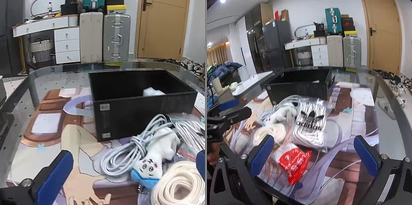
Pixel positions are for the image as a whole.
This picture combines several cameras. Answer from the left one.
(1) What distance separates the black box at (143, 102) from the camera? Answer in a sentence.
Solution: The camera is 0.2 metres from the black box at (143, 102).
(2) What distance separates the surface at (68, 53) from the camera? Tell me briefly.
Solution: Depth: 1.9 metres.
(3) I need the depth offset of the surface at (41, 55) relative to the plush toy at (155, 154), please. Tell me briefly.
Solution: Just about 1.8 metres.
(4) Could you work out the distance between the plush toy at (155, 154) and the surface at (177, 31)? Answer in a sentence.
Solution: My estimate is 2.7 metres.
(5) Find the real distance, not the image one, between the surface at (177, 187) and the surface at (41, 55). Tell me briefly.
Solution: Around 2.2 metres, point to point.
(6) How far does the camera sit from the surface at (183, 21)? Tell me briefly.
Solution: Estimated at 2.0 metres.
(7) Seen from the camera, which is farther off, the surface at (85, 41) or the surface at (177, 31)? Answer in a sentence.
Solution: My answer is the surface at (177, 31).
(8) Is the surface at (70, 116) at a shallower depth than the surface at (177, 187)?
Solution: no
